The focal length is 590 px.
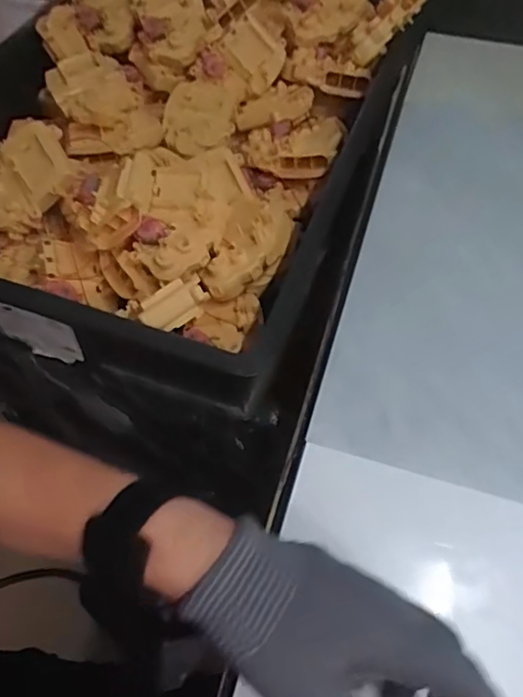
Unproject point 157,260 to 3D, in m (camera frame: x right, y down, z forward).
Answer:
(-0.084, -0.069, 0.470)

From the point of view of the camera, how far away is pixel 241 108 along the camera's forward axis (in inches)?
24.67

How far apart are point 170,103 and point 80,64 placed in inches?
3.74

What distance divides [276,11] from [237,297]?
1.163 feet

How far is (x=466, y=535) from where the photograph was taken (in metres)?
0.353

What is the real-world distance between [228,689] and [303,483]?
126 millimetres

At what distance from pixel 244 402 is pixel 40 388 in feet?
0.683

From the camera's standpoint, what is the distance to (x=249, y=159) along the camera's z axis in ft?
1.930

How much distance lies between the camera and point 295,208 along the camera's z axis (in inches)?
22.49

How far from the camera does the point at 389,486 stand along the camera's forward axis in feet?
1.217

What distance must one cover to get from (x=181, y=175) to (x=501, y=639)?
387 mm

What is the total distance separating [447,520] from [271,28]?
21.81 inches

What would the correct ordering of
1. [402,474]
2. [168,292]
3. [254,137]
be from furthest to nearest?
1. [254,137]
2. [168,292]
3. [402,474]

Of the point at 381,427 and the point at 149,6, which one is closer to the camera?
the point at 381,427

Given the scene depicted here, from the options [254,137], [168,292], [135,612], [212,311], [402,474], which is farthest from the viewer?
[254,137]

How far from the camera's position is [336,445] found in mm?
384

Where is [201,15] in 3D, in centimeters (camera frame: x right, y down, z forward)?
(-6.3, -33.6, 62.0)

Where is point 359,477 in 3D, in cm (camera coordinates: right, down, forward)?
(6.1, 8.2, 37.3)

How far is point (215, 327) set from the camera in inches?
18.98

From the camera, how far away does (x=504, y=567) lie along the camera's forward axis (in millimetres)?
343

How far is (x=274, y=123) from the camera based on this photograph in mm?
596

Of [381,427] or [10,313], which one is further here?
[10,313]
